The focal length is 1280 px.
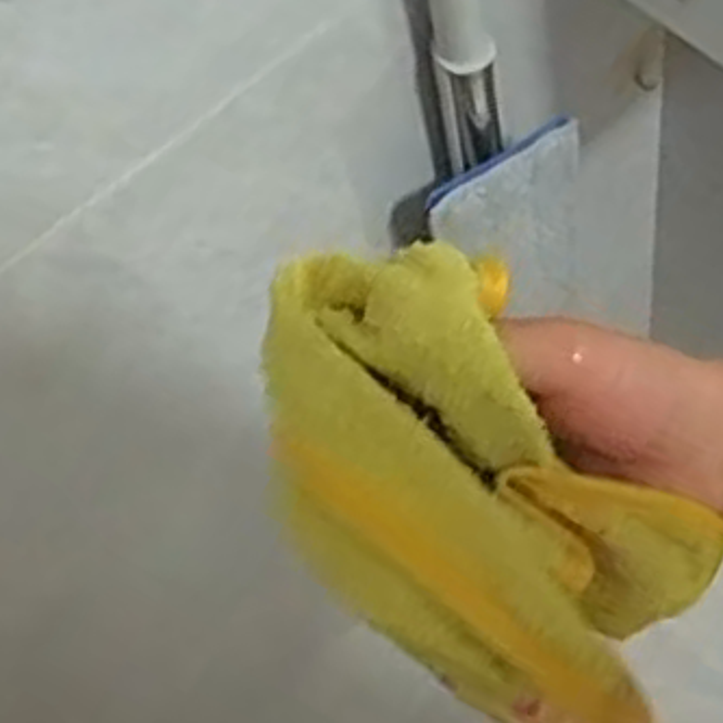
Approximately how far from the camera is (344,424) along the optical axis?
1.176 ft

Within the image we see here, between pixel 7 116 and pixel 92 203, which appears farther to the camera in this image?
pixel 92 203

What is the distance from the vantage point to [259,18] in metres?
0.69

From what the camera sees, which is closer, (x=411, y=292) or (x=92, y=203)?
(x=411, y=292)

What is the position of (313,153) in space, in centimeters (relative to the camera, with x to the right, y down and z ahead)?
(-3.0, -13.1, 80.1)

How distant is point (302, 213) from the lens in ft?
2.72

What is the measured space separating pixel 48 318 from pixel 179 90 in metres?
0.15

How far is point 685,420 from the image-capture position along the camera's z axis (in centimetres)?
36.8

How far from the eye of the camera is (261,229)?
31.69 inches

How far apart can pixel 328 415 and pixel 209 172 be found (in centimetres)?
40.5

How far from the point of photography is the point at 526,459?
357 mm

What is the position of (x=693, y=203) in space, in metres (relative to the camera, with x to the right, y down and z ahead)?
(0.296, -0.140, 1.115)

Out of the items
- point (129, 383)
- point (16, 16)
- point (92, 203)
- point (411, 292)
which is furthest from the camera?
point (129, 383)

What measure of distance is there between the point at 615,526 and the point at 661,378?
0.04 m

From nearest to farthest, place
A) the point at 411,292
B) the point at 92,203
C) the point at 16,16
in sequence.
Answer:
the point at 411,292, the point at 16,16, the point at 92,203

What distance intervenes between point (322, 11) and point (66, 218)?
0.18 meters

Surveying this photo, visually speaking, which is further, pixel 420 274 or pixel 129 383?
pixel 129 383

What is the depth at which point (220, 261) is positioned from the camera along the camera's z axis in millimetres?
791

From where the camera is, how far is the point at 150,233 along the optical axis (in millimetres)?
731

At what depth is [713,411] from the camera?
14.67 inches

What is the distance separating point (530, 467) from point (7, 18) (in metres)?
0.34

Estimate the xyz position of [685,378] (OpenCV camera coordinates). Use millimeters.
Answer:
(95, 5, 372)

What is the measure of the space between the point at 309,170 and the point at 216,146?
94 millimetres
